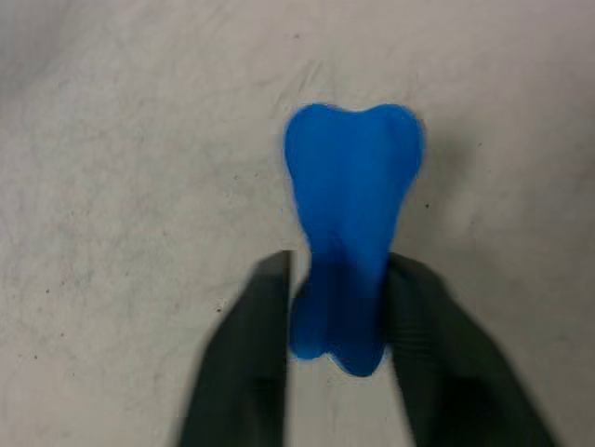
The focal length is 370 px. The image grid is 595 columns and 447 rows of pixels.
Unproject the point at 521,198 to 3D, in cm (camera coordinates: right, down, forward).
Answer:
(7.5, -0.8, 12.0)

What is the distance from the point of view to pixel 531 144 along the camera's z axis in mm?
122

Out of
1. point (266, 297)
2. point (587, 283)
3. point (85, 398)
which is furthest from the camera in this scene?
point (85, 398)

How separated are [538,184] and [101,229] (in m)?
0.160

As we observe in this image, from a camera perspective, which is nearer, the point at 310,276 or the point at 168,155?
the point at 310,276

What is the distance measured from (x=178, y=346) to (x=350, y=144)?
0.326ft

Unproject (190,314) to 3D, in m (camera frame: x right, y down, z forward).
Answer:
(-0.038, 0.034, 0.137)

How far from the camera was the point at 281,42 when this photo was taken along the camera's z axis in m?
0.145

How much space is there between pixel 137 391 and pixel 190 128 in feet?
0.336

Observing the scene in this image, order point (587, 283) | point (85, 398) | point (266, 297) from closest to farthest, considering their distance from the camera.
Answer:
point (266, 297) < point (587, 283) < point (85, 398)

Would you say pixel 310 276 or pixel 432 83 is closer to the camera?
pixel 310 276

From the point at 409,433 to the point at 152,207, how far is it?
0.379 ft

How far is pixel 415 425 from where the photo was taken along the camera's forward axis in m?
0.073

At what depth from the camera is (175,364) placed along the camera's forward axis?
13.5 centimetres

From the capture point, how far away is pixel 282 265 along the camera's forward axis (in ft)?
0.287

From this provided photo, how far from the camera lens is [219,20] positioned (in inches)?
5.92

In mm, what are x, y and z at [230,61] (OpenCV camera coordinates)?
(-25, -65, 147)

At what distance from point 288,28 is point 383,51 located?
0.039m

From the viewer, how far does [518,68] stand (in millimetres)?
127

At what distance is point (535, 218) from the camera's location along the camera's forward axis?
0.388ft

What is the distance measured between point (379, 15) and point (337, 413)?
14.3cm

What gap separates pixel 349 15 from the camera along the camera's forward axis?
0.464 ft
